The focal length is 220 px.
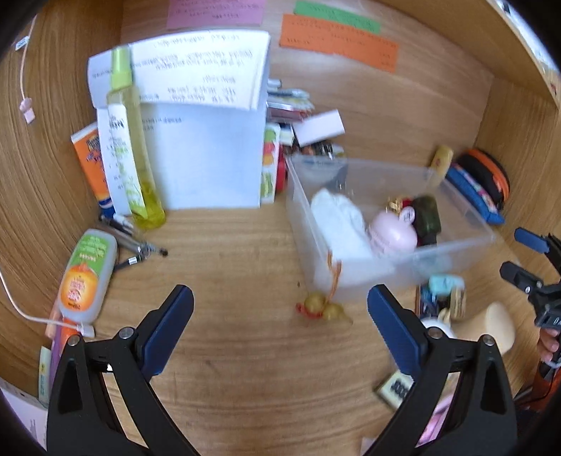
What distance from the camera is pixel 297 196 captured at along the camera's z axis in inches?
8.26

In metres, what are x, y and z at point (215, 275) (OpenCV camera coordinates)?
(-0.065, 0.047, 0.208)

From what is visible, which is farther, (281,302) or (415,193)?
(415,193)

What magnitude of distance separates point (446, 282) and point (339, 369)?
0.16 metres

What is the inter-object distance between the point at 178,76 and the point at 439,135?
508 millimetres

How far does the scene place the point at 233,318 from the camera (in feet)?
0.58

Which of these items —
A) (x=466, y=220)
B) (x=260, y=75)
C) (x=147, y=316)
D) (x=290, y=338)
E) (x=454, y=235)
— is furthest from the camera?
(x=454, y=235)

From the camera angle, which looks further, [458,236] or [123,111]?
[458,236]

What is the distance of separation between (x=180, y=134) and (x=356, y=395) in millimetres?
307

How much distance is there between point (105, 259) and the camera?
17.2 centimetres

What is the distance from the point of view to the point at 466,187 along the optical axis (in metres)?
0.33

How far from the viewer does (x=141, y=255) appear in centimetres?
20.3

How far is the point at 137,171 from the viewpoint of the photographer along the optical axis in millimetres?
189

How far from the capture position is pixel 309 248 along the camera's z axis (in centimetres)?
19.1

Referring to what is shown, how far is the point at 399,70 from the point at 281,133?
27.3 cm

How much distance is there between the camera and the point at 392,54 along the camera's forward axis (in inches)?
9.85

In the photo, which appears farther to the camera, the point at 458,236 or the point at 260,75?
the point at 458,236

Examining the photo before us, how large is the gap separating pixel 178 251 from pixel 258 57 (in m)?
0.21

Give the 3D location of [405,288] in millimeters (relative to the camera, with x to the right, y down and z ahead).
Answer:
(139, 67, 208)

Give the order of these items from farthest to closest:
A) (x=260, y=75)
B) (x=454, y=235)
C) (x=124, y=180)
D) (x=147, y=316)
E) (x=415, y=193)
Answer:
(x=415, y=193) > (x=454, y=235) > (x=124, y=180) > (x=260, y=75) > (x=147, y=316)

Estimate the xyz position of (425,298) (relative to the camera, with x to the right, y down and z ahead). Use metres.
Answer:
(0.161, 0.079, 0.194)

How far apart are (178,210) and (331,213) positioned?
200 millimetres

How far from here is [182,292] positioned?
9.3cm
